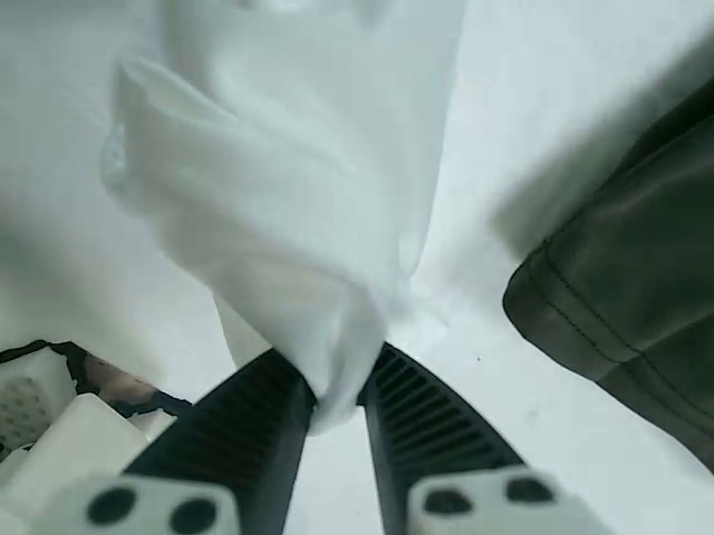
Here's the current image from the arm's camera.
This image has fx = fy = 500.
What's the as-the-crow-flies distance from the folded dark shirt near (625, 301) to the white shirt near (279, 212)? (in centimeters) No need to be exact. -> About 9 centimeters.
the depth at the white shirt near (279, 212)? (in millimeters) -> About 128 millimeters.
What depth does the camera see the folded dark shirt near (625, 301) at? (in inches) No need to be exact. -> About 5 inches.
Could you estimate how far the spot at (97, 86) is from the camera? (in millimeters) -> About 152 millimeters.
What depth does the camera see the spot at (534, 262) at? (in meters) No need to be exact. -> About 0.14 meters.
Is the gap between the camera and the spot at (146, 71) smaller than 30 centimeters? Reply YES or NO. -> YES.
